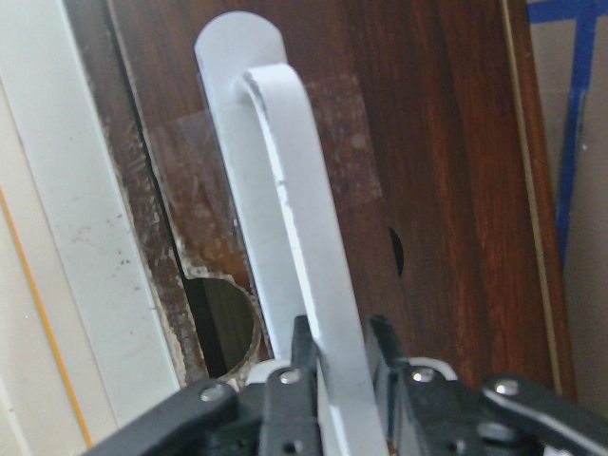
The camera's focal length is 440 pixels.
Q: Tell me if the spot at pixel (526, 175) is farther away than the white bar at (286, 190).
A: Yes
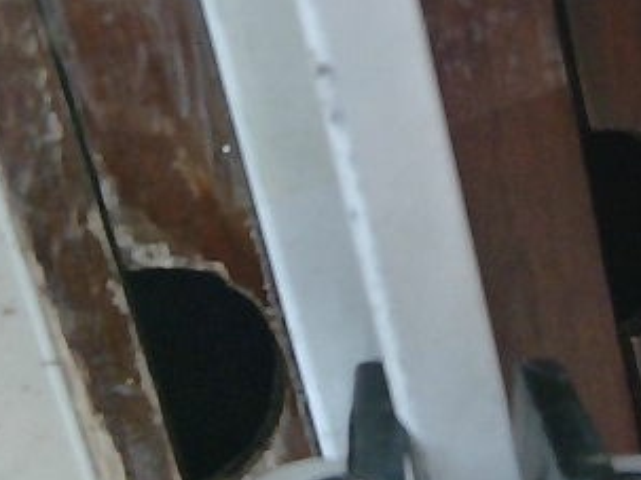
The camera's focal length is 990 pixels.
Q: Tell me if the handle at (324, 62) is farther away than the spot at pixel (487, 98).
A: No
